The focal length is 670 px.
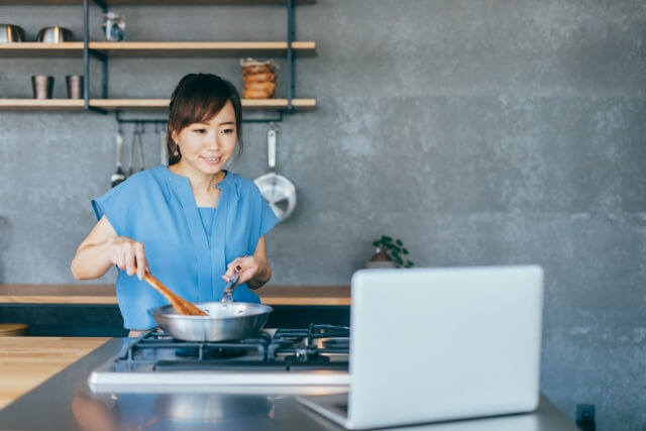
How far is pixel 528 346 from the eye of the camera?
3.19 feet

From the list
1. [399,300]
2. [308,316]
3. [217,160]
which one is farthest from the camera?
[308,316]

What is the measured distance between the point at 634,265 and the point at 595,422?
79 cm

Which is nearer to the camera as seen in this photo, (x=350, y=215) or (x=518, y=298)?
(x=518, y=298)

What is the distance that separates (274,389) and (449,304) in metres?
0.35

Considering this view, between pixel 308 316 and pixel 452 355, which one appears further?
pixel 308 316

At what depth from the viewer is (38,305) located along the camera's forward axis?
283 cm

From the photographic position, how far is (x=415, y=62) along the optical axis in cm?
327

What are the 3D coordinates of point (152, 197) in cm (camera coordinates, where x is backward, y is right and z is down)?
(-171, -43, -5)

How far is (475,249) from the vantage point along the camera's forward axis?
10.8ft

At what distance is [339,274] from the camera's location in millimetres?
3287

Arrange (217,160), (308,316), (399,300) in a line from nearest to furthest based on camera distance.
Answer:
(399,300) → (217,160) → (308,316)

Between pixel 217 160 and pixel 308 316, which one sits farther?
pixel 308 316

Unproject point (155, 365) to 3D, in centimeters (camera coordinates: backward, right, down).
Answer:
(-116, -29, 26)

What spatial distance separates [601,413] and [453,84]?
1756 millimetres

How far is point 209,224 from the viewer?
175cm

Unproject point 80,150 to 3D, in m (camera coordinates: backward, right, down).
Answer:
(-3.31, -1.19, -0.32)

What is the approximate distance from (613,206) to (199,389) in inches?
108

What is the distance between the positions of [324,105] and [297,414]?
2.44 m

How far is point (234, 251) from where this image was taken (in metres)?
1.78

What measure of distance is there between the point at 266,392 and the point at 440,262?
229 centimetres

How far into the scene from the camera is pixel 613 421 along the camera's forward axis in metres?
3.29

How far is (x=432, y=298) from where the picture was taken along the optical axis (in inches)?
35.4
